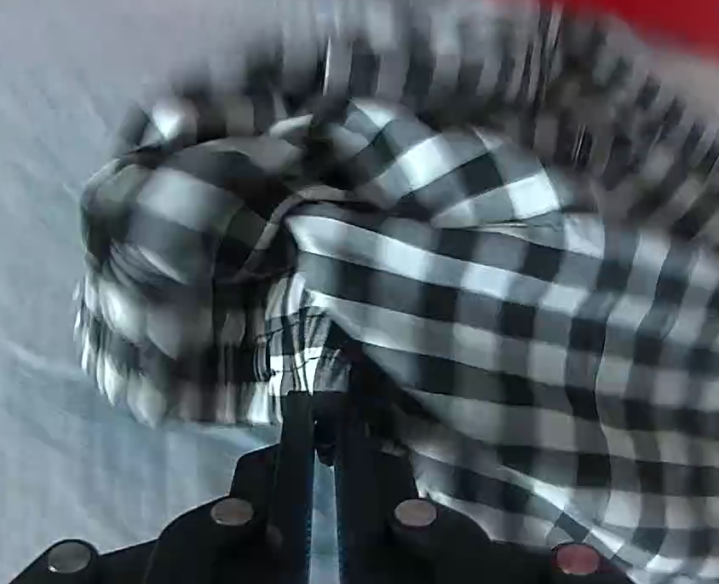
Estimate the camera's range to the point at x=382, y=291. (in cm) Answer: 16.1 cm
So how far away from us is the point at x=260, y=395 in this picture in cm? Answer: 16.5 cm
Estimate depth: the point at x=345, y=140. (in cm) Answer: 18.3 cm
how far away is the point at x=524, y=441 from the camera in this shot
(in cm) Answer: 16.1 cm
